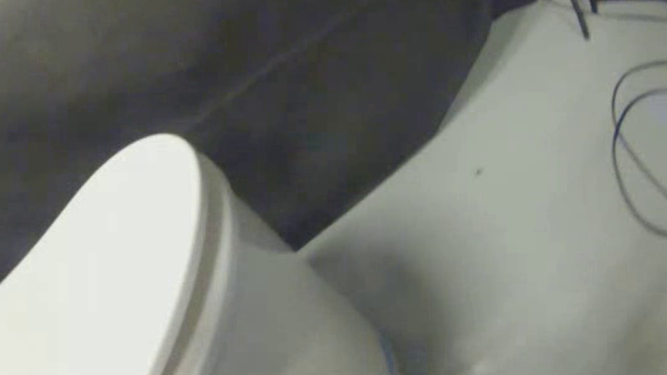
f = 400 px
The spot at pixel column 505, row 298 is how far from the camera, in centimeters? around 32.1 centimeters
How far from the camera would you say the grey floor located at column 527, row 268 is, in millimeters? around 327 millimeters
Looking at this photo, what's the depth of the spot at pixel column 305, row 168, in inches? around 20.9 inches
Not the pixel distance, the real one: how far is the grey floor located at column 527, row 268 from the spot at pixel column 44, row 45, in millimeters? around 565 millimeters
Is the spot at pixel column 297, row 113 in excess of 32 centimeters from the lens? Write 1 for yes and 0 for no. 1
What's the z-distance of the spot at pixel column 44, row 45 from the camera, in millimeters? around 348 millimeters
